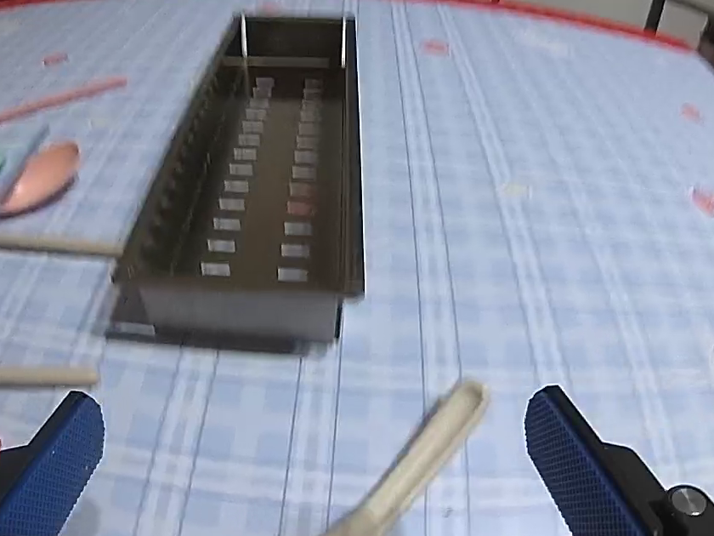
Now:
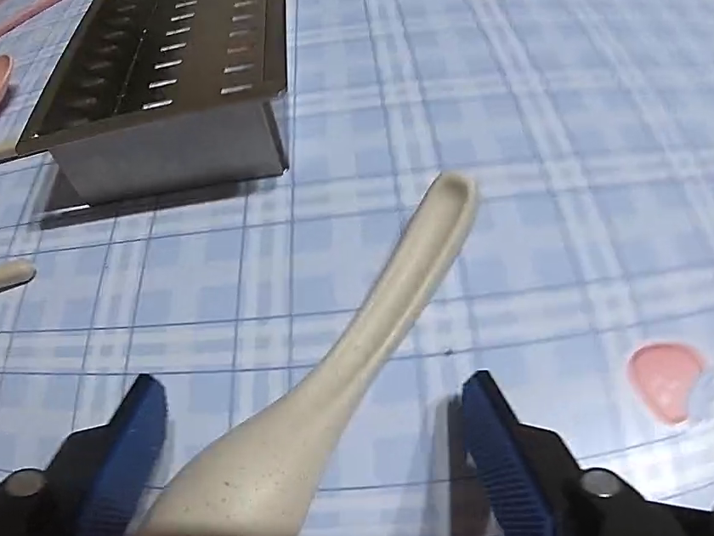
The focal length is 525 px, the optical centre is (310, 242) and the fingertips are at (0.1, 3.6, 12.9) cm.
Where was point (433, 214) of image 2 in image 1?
[452, 410]
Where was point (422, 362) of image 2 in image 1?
[429, 516]
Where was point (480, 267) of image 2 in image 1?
[478, 450]
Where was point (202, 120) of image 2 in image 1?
[283, 297]
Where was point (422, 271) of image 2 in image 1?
[439, 451]
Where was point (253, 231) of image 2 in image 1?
[305, 392]
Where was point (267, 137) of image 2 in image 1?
[331, 319]
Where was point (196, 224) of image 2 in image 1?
[256, 374]
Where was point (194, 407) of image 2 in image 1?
[250, 528]
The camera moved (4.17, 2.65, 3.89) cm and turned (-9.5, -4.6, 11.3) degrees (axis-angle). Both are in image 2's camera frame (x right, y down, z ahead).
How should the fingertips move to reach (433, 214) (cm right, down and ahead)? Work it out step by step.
Same point in image 1: (452, 410)
Lens distortion: too large to triangulate
Depth: about 14.6 cm
Right of the camera = (x - centre x) * depth / focal length = (433 - 310) * 14.6 / 525 = 3.4 cm
Down from the camera = (y - centre y) * depth / focal length = (214 - 242) * 14.6 / 525 = -0.8 cm
From the fingertips = (right, down, depth) - fingertips = (3.4, -0.8, 14.6) - (0.1, 3.6, 12.9) = (3.3, -4.4, 1.7) cm
If I closed now, would that point be between the fingertips? no
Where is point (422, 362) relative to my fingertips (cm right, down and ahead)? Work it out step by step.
Same point in image 1: (429, 516)
Lens distortion: too large to triangulate
Depth: about 13.5 cm
Right of the camera: about 3.0 cm
Down from the camera: about 3.2 cm
From the fingertips = (right, down, depth) - fingertips = (3.0, 3.2, 13.5) - (0.1, 3.6, 12.9) = (2.9, -0.4, 0.6) cm
If I closed now, would that point be between the fingertips? maybe
